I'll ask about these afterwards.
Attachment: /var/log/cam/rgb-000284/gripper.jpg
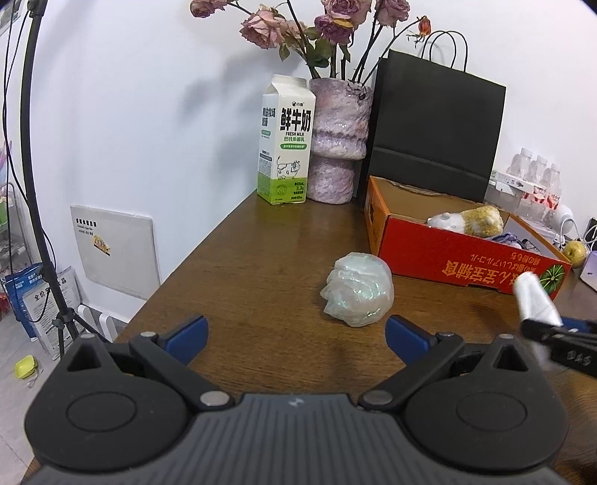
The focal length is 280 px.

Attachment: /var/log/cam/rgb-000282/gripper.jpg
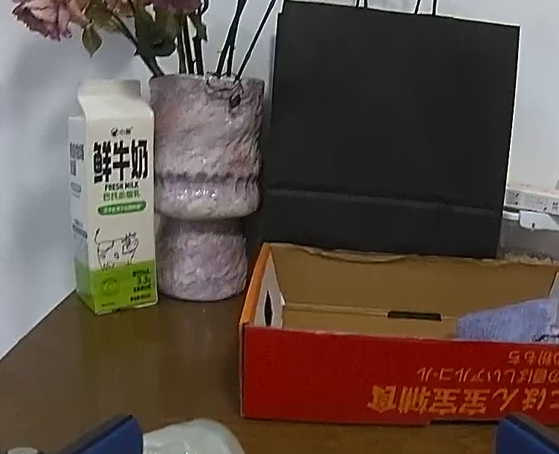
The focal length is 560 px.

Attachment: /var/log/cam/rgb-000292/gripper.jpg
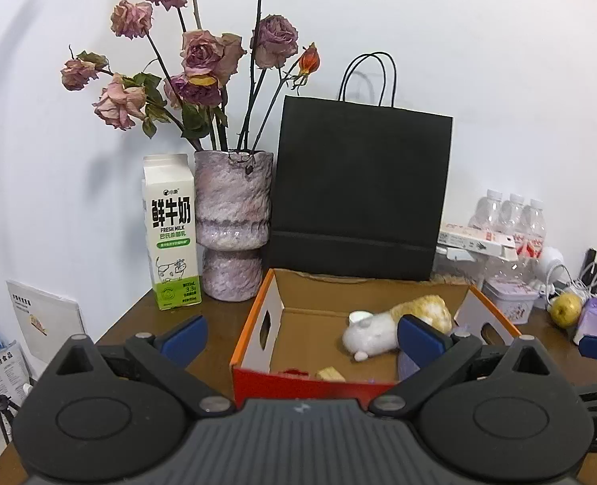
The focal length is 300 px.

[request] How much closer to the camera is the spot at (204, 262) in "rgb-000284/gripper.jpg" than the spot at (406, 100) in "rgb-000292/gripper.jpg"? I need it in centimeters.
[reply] 16.7
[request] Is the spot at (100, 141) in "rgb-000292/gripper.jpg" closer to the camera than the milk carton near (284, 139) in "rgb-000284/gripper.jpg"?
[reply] no
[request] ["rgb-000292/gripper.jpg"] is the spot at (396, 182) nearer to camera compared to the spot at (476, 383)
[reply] no
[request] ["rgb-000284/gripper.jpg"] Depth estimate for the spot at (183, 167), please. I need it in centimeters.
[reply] 65.9
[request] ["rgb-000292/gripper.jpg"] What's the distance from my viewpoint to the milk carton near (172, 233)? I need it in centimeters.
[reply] 40.0
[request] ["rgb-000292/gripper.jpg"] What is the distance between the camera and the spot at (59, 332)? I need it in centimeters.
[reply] 67.2
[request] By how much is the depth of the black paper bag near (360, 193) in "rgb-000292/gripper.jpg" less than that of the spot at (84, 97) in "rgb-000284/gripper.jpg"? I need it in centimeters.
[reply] 17.8
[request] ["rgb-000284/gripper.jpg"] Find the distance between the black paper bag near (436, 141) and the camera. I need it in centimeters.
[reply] 44.4
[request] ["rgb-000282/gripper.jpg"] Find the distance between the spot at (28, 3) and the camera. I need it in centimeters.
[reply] 41.1
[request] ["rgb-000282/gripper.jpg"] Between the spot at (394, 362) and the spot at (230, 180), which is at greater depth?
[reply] spot at (230, 180)
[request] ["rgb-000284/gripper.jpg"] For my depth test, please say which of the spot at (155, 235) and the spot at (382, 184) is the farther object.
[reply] spot at (155, 235)
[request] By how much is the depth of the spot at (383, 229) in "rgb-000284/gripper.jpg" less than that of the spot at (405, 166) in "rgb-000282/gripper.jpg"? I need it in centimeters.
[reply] 25.7
